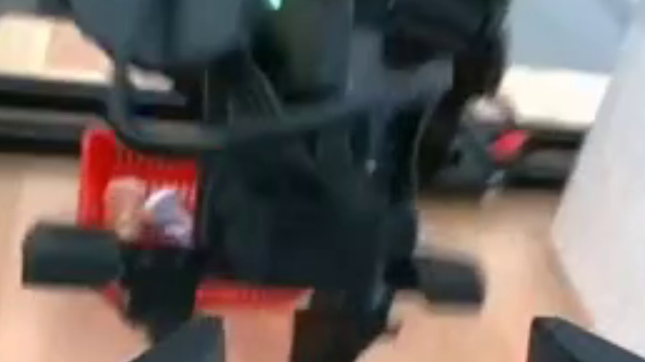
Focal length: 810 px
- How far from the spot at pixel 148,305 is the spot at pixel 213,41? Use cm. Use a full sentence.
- Measured point to point, the spot at pixel 213,41 and the spot at pixel 148,305 are 11.7 centimeters apart.
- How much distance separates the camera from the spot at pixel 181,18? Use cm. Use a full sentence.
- From the viewpoint of this photo, the spot at pixel 181,18 is 25.5 centimeters away.
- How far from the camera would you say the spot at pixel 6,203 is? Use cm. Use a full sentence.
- From the lens, the spot at pixel 6,203 is about 55.0 centimeters away.
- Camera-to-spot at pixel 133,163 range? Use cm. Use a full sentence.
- The distance between the lens and the spot at pixel 133,163 is 54.4 centimeters.
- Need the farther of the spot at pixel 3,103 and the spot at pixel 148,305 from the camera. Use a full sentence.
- Comparing the spot at pixel 148,305 and the spot at pixel 3,103, the more distant object is the spot at pixel 3,103.
